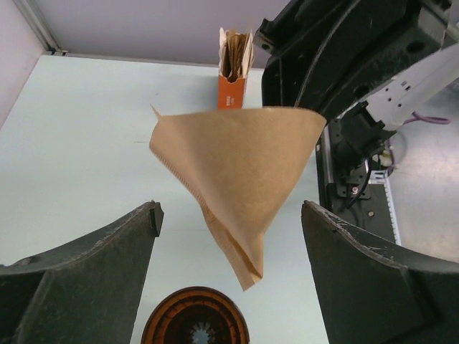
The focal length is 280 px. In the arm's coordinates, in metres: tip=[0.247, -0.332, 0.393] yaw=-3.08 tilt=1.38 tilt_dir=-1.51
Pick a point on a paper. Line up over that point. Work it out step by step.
Paper: at (239, 159)
Going straight down, the gripper lands at: (228, 207)
Gap right in the picture ≈ 0.005 m
Gap up in the picture ≈ 0.013 m
Picture right, in the arm's axes = (cos(yaw), sin(yaw)) = (cos(-3.08), sin(-3.08)) = (-0.998, -0.062)
Picture up, in the arm's axes = (-sin(yaw), cos(yaw)) = (0.062, -0.998)
Move = gap right × picture right + gap up × picture up = 0.005 × (-0.998, -0.062) + 0.013 × (0.062, -0.998) = (-0.004, -0.013) m
Goal = tip + move = (0.247, -0.332) + (-0.004, -0.013) = (0.243, -0.345) m
Length of the move = √((-0.004)² + (-0.013)²) = 0.014 m
Lined up before moving (within 0.02 m)? 0.014 < 0.02, so yes
